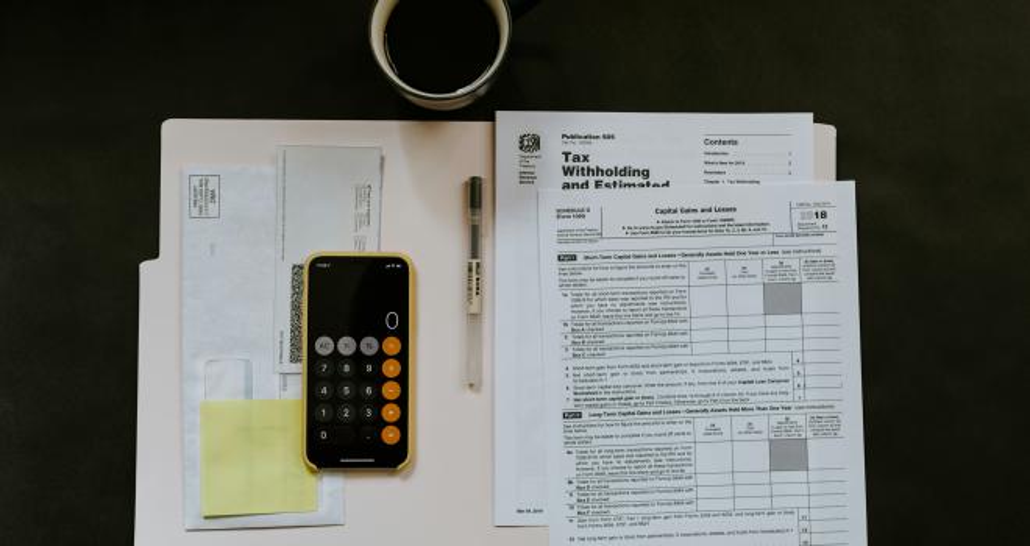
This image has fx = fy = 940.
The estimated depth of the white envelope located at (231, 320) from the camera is 637 millimeters.
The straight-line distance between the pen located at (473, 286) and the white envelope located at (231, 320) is 165 millimeters.
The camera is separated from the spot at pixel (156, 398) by 635 millimeters.
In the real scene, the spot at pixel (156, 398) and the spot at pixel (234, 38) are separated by 250 millimeters, point to point.
